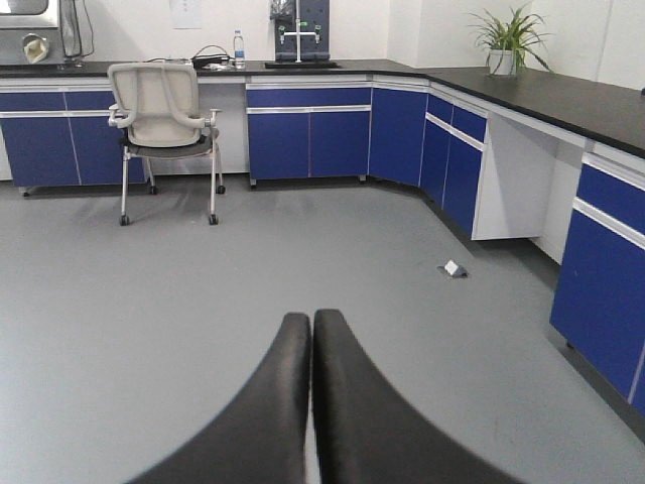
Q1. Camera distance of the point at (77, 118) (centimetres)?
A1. 292.9 cm

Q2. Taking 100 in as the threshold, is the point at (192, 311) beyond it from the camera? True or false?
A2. False

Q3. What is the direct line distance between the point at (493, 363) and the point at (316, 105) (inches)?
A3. 76.2 in

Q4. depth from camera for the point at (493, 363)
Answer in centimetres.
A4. 163.3 cm

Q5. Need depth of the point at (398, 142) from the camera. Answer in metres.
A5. 3.058 m

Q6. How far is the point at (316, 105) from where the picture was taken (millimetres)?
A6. 3068 mm

